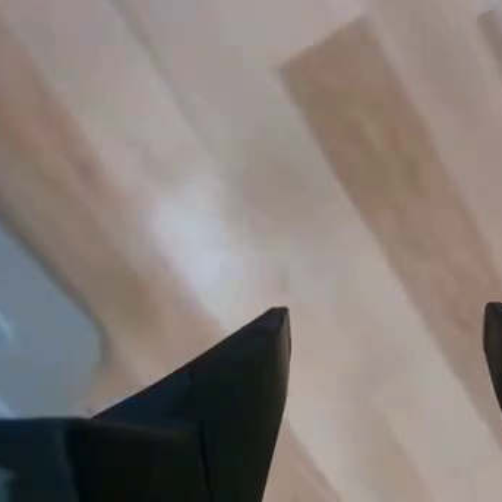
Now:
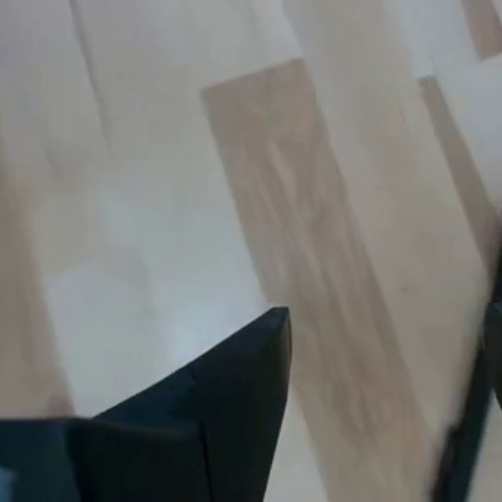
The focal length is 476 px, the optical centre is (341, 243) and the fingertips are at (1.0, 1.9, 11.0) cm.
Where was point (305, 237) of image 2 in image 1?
[402, 188]
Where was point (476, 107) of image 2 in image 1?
out of view
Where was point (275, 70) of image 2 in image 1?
[342, 34]
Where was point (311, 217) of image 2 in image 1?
[402, 171]
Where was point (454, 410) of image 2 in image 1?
out of view
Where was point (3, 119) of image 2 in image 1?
[92, 136]
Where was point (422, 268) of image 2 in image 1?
out of view
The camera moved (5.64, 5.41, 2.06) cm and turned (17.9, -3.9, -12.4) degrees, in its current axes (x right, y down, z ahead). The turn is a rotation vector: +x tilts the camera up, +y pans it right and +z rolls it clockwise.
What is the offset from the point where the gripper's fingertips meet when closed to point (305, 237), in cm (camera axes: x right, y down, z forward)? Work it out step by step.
Same point in image 1: (402, 188)
Lens distortion: small
Without the rotation = (402, 188) rotated by (-17.9, 3.9, 12.4) degrees = (431, 356)
Parallax in x = 431 - 305 = 126 px
Pixels from centre = 431 - 341 = 90 px
Depth = (focal length * move right - pixels from centre * move ahead) / parallax = (476 * 5.64 - 90 * 2.06) / 126 = (2684.64 - 185.4) / 126 = 2499.24 / 126 = 19.8 cm
Right of the camera = (x - centre x) * depth / focal length = (305 - 341) * 19.8 / 476 = -1.5 cm
Down from the camera = (y - centre y) * depth / focal length = (237 - 243) * 19.8 / 476 = -0.2 cm
From the fingertips = (right, down, depth) - fingertips = (-1.5, -0.2, 19.8) - (1.0, 1.9, 11.0) = (-2.5, -2.1, 8.8) cm
Is that point where the fingertips would close? no
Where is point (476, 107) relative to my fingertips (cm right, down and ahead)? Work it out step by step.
Same point in image 1: out of view, so can't triangulate
Estimated depth ≈ 20.5 cm
Right of the camera = (x - centre x) * depth / focal length = (476 - 341) * 20.5 / 476 = 5.8 cm
Down from the camera = (y - centre y) * depth / focal length = (107 - 243) * 20.5 / 476 = -5.9 cm
From the fingertips = (right, down, depth) - fingertips = (5.8, -5.9, 20.5) - (1.0, 1.9, 11.0) = (4.8, -7.8, 9.5) cm
Is that point where the fingertips would close? no
